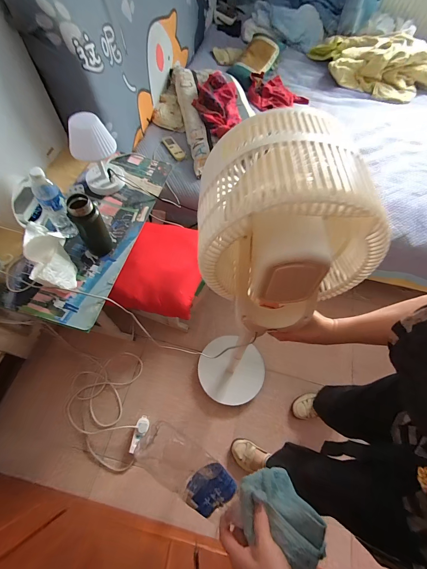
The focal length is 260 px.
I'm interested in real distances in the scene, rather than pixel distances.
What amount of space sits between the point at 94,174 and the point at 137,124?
41.3cm

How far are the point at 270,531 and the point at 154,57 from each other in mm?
1680

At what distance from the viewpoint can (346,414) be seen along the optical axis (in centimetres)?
74.2

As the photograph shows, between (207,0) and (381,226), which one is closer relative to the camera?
(381,226)

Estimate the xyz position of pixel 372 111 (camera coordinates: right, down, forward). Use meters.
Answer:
(0.869, -0.944, 1.412)

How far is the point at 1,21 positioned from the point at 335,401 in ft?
4.839

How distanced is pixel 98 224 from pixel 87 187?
25.5 centimetres

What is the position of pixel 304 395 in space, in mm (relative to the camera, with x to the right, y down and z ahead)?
(394, 480, 1120)

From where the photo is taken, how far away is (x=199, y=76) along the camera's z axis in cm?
123.5

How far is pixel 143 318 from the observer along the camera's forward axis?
1.244m

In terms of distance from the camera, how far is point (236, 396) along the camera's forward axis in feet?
3.646

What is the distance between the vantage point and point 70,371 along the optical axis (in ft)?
3.616

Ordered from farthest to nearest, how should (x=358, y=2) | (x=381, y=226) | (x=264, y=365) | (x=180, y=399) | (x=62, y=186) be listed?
(x=358, y=2), (x=264, y=365), (x=180, y=399), (x=62, y=186), (x=381, y=226)

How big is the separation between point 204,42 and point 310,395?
2.146 meters

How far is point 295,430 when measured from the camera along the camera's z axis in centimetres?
107.4

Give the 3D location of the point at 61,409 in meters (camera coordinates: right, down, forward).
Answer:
(-0.617, 0.509, 1.046)

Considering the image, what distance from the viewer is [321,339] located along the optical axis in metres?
0.459

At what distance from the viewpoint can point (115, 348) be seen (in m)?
1.169

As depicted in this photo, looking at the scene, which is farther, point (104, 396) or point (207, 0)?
point (207, 0)

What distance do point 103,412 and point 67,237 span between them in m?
0.722

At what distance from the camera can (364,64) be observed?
143.7cm

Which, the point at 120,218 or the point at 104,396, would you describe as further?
the point at 104,396

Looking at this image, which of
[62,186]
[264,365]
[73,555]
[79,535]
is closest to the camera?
[73,555]
